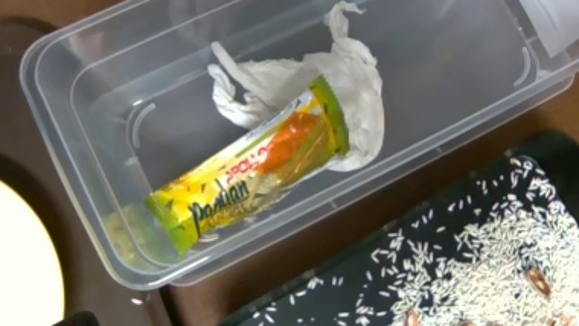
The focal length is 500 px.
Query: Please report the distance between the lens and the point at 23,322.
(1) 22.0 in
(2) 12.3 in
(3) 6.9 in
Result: 2
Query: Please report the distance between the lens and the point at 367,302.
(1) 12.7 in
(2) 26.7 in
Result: 1
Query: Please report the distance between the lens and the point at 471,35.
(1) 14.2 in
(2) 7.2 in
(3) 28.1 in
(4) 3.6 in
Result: 1
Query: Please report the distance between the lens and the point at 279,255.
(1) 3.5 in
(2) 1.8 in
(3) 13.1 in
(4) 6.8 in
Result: 3
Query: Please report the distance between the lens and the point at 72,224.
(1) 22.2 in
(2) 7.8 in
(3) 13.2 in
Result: 3
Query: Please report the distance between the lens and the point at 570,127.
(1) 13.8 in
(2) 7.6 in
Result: 1
